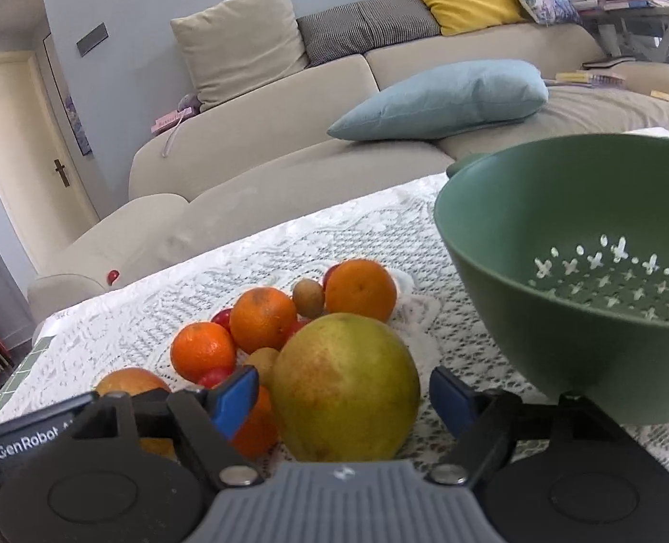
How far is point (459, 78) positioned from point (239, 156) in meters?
0.789

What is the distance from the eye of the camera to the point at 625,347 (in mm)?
66

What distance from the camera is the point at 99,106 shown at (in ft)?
4.029

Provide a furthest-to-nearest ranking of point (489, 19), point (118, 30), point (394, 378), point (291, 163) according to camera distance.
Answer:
point (118, 30), point (489, 19), point (291, 163), point (394, 378)

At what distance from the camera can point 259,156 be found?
3.734 ft

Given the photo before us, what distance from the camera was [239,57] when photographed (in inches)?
42.97

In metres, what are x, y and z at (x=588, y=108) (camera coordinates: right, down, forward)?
(0.518, -0.346, 0.546)

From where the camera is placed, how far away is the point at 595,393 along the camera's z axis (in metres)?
0.085

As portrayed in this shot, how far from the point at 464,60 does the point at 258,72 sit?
71.7cm

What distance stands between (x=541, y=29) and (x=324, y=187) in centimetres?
117.0

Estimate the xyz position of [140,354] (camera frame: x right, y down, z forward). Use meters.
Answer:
(-0.193, 0.080, 0.312)

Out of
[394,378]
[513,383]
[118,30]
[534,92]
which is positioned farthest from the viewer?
[118,30]

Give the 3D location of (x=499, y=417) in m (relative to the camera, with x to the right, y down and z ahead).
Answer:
(0.040, 0.035, 0.076)

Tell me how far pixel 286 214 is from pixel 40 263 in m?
2.278

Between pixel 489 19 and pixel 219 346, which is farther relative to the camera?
pixel 489 19

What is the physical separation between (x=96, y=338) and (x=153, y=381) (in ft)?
1.075

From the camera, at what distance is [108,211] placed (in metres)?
2.457

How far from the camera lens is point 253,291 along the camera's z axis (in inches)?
9.24

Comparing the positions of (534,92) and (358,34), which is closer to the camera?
(534,92)

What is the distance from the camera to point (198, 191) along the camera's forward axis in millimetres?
1182

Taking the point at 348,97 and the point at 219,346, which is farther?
the point at 348,97

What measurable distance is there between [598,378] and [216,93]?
1.361m

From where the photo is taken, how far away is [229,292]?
0.360 meters
